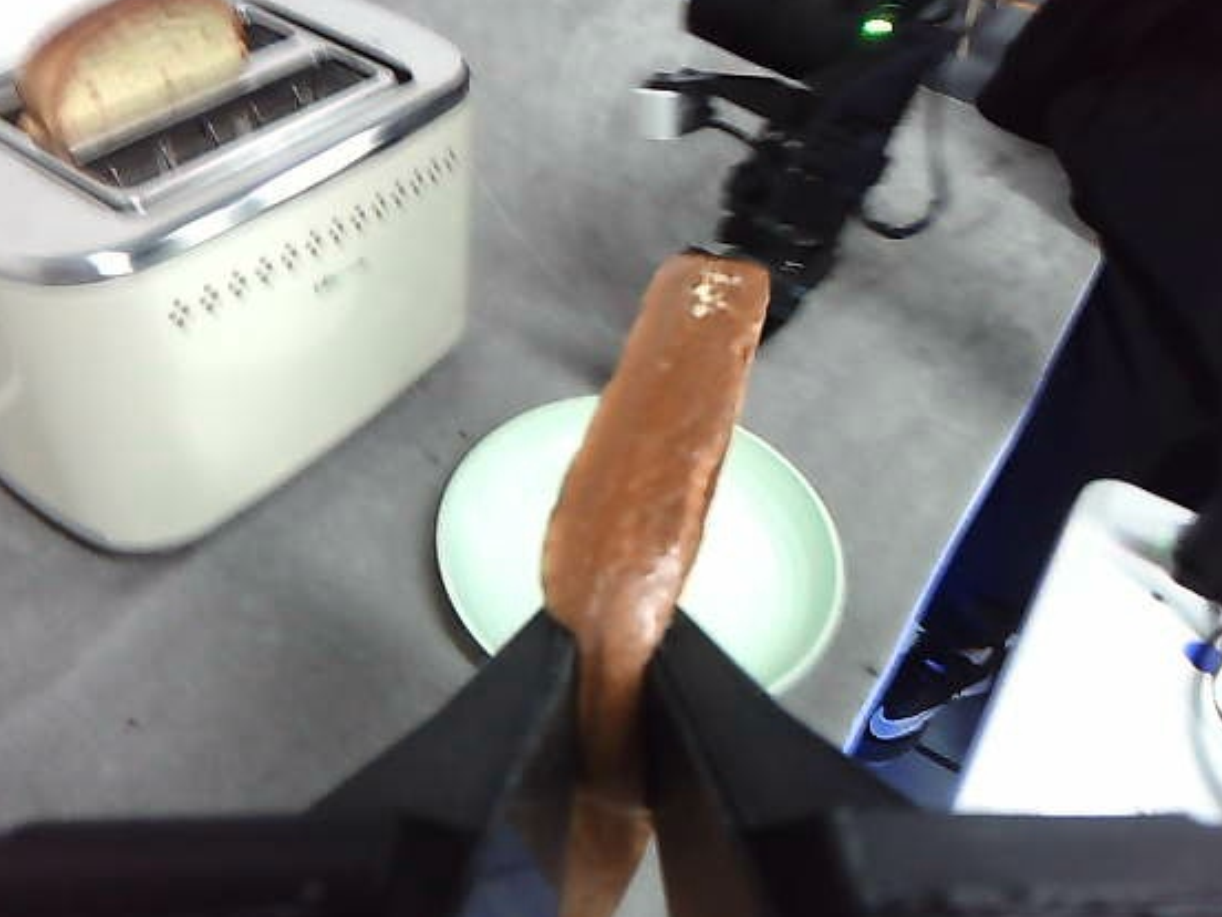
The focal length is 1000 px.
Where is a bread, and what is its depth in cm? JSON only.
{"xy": [158, 45], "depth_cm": 41.5}
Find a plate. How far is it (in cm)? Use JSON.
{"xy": [762, 592], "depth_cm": 50.1}
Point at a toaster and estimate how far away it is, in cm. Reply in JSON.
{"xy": [167, 315], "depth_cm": 38.2}
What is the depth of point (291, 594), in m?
0.473
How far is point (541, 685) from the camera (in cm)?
10.2
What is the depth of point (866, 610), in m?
0.508
